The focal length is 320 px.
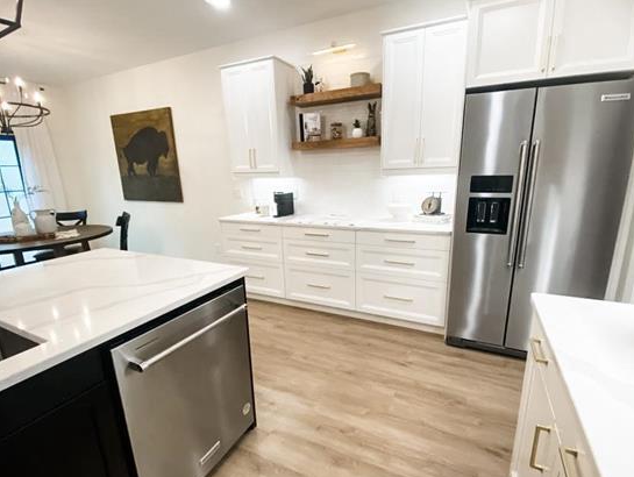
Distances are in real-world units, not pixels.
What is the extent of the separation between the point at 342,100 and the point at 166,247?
3416 mm

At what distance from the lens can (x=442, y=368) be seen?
2308mm

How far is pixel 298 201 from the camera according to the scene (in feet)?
12.0

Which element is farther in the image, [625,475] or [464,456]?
[464,456]

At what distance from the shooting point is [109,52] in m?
3.76

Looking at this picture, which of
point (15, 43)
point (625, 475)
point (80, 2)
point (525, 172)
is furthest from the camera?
point (15, 43)

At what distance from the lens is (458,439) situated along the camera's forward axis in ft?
5.60

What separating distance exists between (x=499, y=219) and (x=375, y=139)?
1267mm

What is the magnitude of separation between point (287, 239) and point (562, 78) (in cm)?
240

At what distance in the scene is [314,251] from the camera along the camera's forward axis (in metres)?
3.05

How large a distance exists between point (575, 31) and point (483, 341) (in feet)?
7.03

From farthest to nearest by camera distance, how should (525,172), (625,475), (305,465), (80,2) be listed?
1. (80,2)
2. (525,172)
3. (305,465)
4. (625,475)

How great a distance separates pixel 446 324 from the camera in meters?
2.60

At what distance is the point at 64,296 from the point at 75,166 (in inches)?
205

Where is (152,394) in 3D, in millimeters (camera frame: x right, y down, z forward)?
(-619, 591, 1183)

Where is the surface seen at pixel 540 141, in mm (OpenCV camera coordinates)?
(1430, -621, 2049)

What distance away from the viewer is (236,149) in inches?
137

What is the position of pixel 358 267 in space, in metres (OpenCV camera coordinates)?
(0.38, 0.26, 2.89)

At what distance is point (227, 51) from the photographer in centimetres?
368

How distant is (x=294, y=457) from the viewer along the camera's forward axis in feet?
5.33

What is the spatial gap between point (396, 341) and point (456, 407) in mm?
781

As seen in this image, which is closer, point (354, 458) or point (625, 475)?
point (625, 475)

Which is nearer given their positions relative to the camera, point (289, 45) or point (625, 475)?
point (625, 475)
